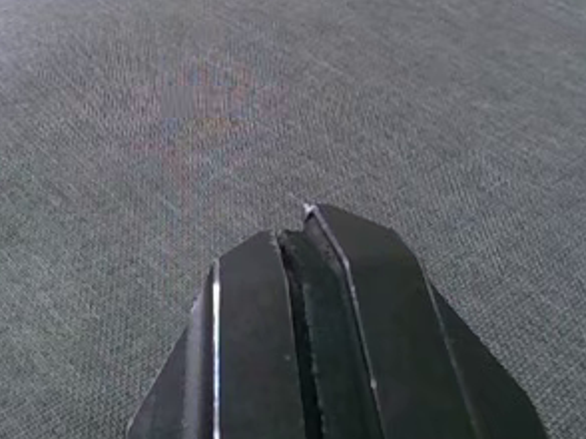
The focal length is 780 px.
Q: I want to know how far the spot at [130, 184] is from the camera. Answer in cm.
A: 13.1
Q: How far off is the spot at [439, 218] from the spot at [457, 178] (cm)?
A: 1.1
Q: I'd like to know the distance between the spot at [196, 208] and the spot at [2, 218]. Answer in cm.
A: 3.1
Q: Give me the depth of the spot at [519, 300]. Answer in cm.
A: 11.4
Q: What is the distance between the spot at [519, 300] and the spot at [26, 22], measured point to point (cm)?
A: 12.4
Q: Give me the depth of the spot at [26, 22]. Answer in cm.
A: 17.4
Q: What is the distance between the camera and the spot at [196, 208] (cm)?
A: 12.7
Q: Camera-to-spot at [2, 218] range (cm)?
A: 12.4
